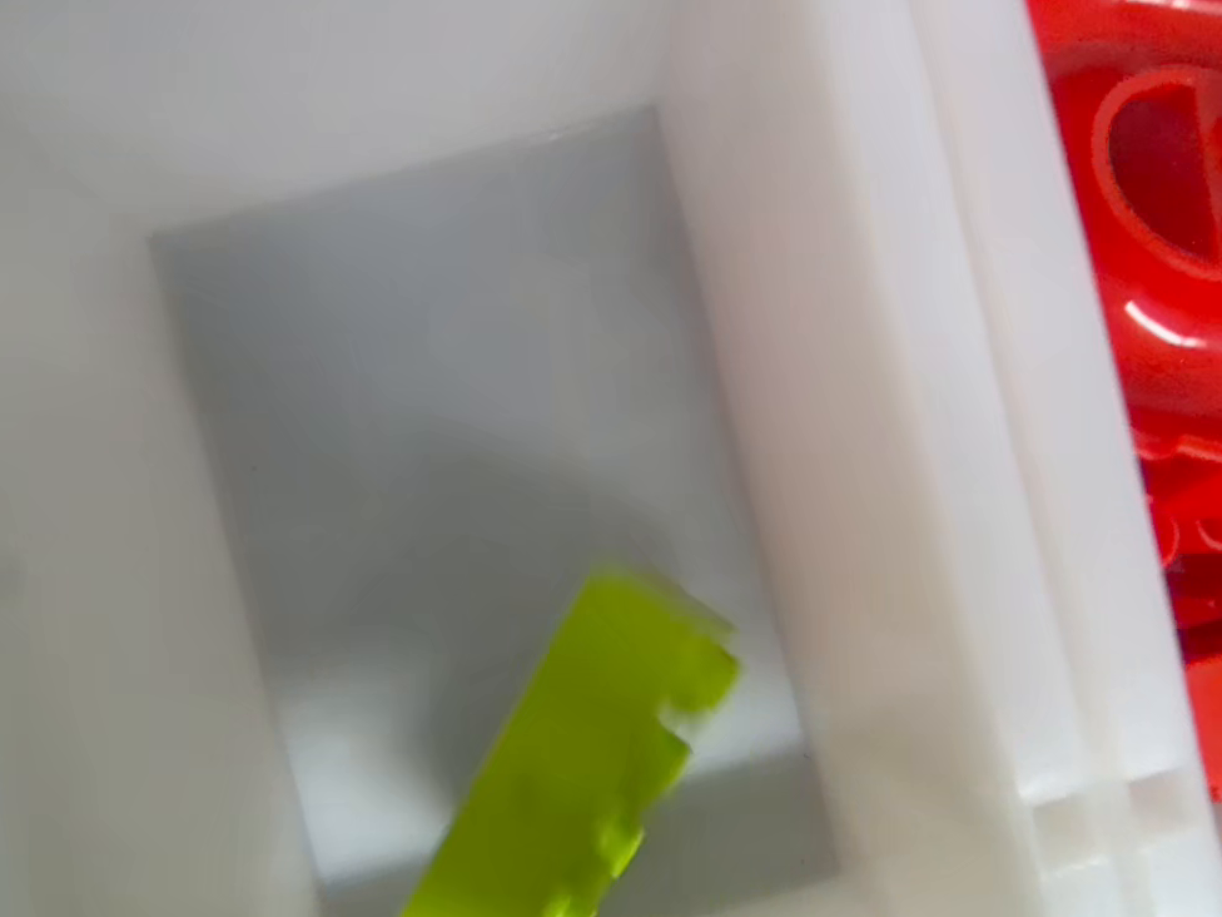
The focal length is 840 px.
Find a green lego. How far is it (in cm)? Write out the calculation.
Pixel: (585, 763)
Edge pixels: (489, 753), (641, 839)
Span in the image = √((641 - 489)² + (839 - 753)²) = 175 px
Physical span ≈ 2.6 cm
Depth = focal length × physical span / span in the image = 840 × 2.6 / 175 = 12.5 cm
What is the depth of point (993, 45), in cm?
8.4
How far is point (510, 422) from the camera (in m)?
0.16
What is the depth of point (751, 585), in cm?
16.1
